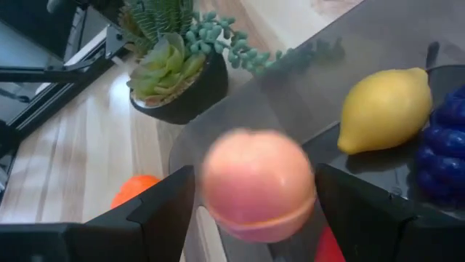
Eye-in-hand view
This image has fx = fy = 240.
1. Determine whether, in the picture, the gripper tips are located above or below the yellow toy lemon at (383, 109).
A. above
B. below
B
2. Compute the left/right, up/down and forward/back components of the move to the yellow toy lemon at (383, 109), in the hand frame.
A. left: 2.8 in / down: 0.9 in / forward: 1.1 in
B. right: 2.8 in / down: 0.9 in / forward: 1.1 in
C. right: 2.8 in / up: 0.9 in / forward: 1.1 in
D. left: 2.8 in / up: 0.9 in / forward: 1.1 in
C
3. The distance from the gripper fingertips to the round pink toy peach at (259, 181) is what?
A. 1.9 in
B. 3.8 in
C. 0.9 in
C
